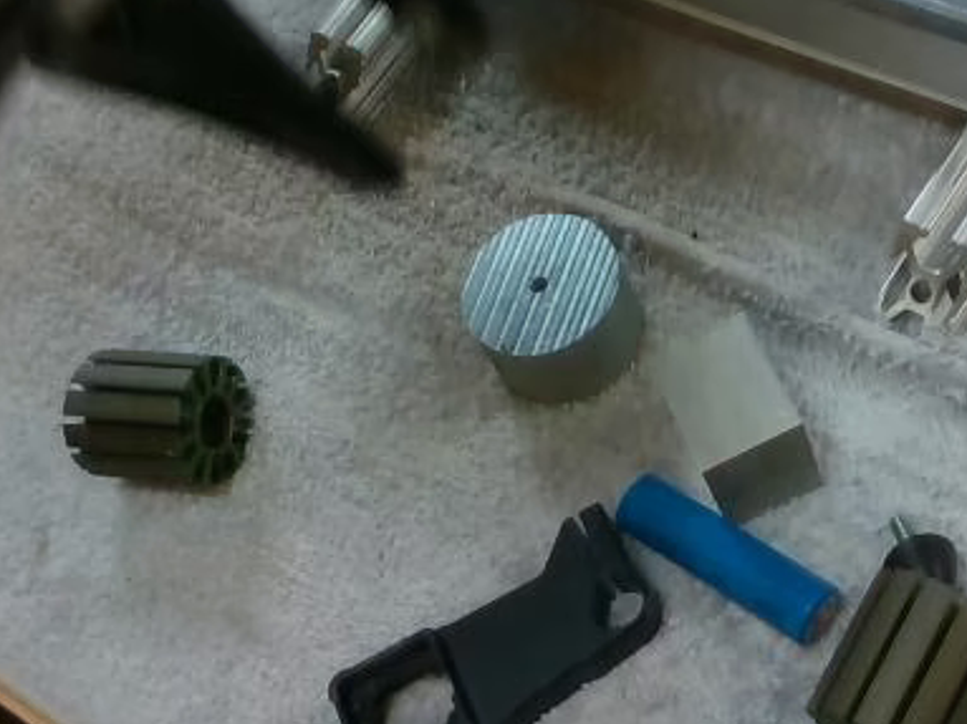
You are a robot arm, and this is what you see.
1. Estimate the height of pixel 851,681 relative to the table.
28 mm
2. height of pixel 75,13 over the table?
212 mm
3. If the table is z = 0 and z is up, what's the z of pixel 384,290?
0 mm
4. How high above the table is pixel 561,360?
23 mm
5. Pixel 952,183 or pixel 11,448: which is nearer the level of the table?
Pixel 11,448
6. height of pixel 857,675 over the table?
29 mm
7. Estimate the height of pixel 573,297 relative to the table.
27 mm
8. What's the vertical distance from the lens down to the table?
391 mm
